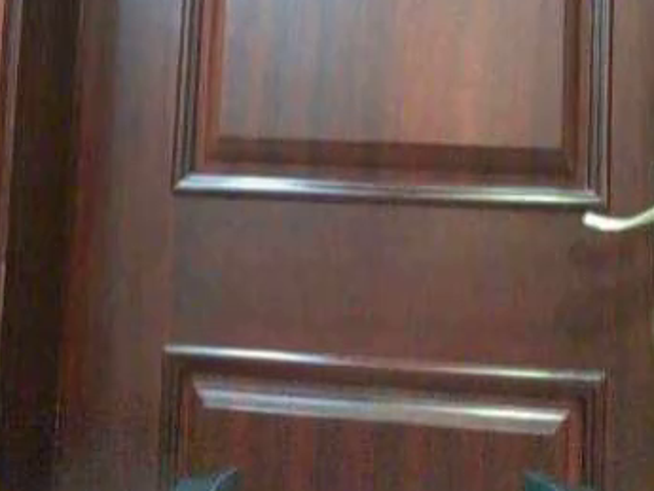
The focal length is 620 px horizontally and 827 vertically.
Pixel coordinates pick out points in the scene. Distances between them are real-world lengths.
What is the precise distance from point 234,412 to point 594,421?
0.372m

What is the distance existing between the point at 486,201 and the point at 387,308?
13.2 cm

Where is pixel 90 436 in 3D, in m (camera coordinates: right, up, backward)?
(-0.257, -0.157, -0.673)

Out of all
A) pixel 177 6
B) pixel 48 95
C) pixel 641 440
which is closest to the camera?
pixel 641 440

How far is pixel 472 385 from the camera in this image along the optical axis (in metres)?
0.622

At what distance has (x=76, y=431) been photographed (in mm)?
675

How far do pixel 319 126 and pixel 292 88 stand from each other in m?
0.044

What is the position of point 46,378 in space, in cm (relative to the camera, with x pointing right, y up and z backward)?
(-29.5, -10.6, -65.6)

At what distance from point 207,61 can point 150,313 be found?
0.218 meters

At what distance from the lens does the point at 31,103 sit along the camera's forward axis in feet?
2.073

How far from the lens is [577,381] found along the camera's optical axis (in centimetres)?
60.7

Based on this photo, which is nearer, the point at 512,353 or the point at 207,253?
the point at 512,353

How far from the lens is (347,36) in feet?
2.223

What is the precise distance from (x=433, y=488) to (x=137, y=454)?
1.041 feet

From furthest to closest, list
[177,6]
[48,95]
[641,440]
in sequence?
[177,6]
[48,95]
[641,440]

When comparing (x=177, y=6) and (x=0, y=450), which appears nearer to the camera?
(x=0, y=450)

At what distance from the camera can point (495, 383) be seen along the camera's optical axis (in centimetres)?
61.9

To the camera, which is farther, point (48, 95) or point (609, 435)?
point (48, 95)

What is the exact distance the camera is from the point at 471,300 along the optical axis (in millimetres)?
630

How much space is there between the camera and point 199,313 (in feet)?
2.200

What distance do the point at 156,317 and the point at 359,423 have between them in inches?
9.34

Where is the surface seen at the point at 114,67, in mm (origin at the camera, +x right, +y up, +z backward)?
(-238, 150, -711)

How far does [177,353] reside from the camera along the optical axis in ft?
2.198
